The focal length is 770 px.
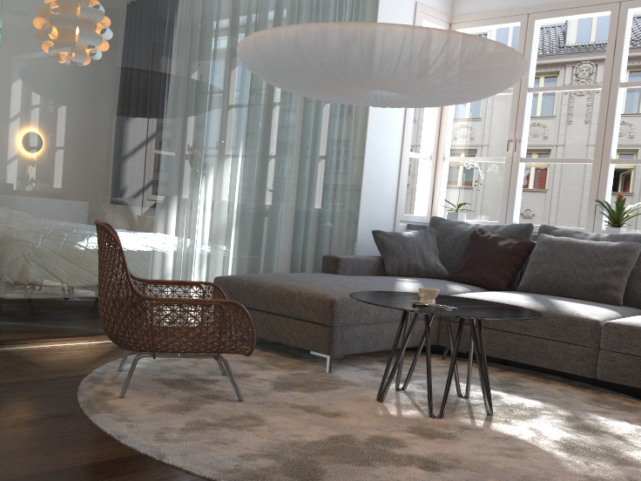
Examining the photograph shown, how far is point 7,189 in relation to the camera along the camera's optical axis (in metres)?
3.79

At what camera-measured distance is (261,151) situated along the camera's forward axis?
5065 millimetres

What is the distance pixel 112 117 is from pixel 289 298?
4.56 ft

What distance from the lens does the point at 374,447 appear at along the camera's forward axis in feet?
9.03

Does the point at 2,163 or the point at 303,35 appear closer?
the point at 303,35

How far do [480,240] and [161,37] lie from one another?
251 cm

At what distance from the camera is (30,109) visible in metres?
3.85

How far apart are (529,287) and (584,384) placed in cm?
83

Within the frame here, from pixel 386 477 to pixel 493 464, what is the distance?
1.55 ft

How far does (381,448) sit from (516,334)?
186 centimetres

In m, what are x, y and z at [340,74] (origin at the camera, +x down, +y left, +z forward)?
(-0.76, -0.09, 3.61)

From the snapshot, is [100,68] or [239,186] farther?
[239,186]

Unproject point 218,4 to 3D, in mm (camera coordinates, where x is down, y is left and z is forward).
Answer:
(-1419, 620, 4692)

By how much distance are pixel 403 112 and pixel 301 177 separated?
4.11 feet

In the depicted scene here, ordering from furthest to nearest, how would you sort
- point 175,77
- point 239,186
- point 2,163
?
point 239,186
point 175,77
point 2,163

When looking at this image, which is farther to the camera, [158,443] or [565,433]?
[565,433]

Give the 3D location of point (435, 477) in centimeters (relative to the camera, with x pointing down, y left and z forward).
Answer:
(77, -37, 248)

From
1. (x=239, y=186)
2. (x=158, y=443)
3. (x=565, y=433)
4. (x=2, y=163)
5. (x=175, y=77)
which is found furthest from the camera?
(x=239, y=186)

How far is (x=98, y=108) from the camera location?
4.14m

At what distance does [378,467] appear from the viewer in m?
2.53

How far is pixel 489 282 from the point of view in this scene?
5129mm

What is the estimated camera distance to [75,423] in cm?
270

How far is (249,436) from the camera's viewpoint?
2725 millimetres
